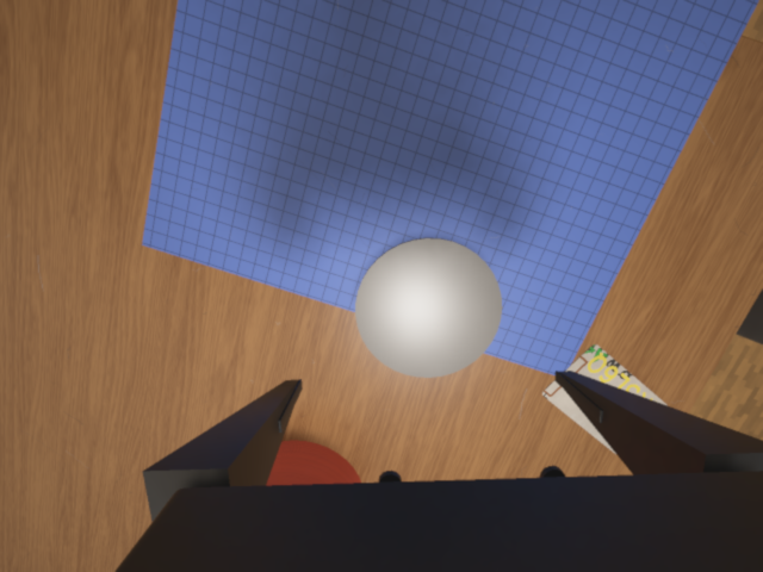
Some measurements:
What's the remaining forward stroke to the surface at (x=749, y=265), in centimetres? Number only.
9.8
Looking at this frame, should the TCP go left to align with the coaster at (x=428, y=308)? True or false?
false
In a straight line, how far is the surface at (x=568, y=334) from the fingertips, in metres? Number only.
0.155
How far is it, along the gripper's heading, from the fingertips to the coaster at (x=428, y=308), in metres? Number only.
0.100
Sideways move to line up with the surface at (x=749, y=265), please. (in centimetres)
right: 22.9
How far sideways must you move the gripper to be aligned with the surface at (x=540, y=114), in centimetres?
right: 7.8
